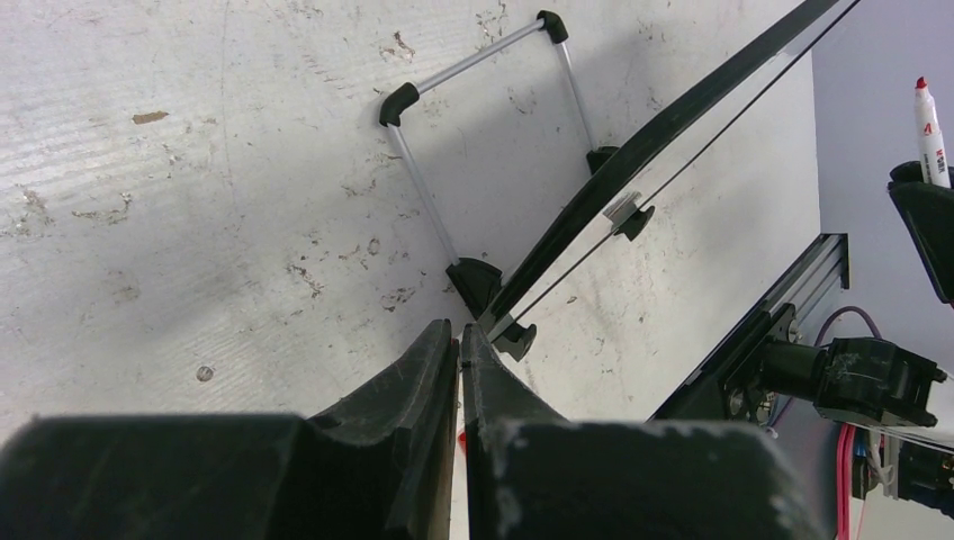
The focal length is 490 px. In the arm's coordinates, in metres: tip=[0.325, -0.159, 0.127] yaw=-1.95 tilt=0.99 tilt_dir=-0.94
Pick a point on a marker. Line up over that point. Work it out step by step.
Marker: pixel (935, 177)
Going straight down, the gripper lands at: (316, 291)
Error right in the picture ≈ 0.285 m
Error up in the picture ≈ 0.063 m
Picture right, in the arm's axes = (cos(yaw), sin(yaw)) = (cos(-1.95), sin(-1.95)) = (-0.370, -0.929)
Picture up, in the arm's axes = (-sin(yaw), cos(yaw)) = (0.929, -0.370)
Move = error right * picture right + error up * picture up = 0.285 * (-0.370, -0.929) + 0.063 * (0.929, -0.370) = (-0.047, -0.288) m
Target = tip + move = (0.325, -0.159) + (-0.047, -0.288) = (0.278, -0.447) m
Distance to move = sqrt((-0.047)^2 + (-0.288)^2) = 0.292 m
Lined up before moving (within 0.02 m)? 0.292 >= 0.02, so no
